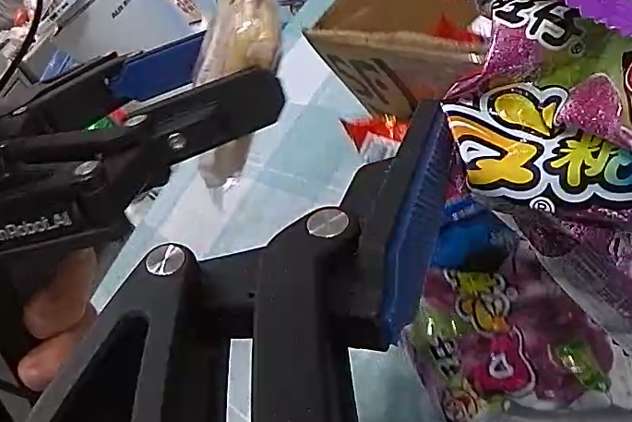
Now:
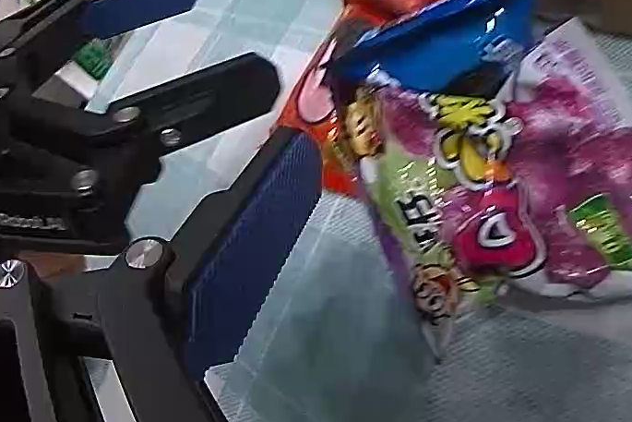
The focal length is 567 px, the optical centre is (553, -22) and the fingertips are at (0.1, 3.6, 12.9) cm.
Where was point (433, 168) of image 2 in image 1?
[454, 320]
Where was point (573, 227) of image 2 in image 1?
[557, 361]
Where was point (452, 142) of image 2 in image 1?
[468, 304]
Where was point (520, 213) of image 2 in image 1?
[518, 353]
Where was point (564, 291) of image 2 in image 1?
[551, 406]
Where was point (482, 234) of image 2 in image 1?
[491, 367]
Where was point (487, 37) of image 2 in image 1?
[492, 227]
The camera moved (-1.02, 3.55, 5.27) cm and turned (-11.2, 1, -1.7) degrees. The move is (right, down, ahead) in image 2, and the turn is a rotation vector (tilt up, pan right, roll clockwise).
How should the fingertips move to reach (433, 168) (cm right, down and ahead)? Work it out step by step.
Match in image 1: (454, 320)
Lens distortion: too large to triangulate
Depth by eye: about 13.7 cm
Right of the camera: about -3.1 cm
Down from the camera: about 4.9 cm
Offset = (right, down, depth) - fingertips = (-3.1, 4.9, 13.7) - (0.1, 3.6, 12.9) = (-3.2, 1.3, 0.8) cm
Between the fingers? maybe
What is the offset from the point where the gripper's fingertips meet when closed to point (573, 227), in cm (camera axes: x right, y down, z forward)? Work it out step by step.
Match in image 1: (557, 361)
Lens distortion: large, but it mostly cancels out here
Corrected for the turn = (557, 361) rotated by (11.2, -1, 1.7) degrees = (538, 217)
Shift in x = 538 - 573 = -35 px
Pixels from centre = 538 - 553 = -15 px
Depth = (focal length * move right - pixels from centre * move ahead) / shift = (567 * (-1.02) - (-15) * 5.27) / (-35) = (-578.34 - (-79.05)) / (-35) = -499.29 / (-35) = 14.3 cm
Right of the camera: about 0.5 cm
Down from the camera: about 6.7 cm
Offset = (right, down, depth) - fingertips = (0.5, 6.7, 14.3) - (0.1, 3.6, 12.9) = (0.4, 3.1, 1.4) cm
Between the fingers? no
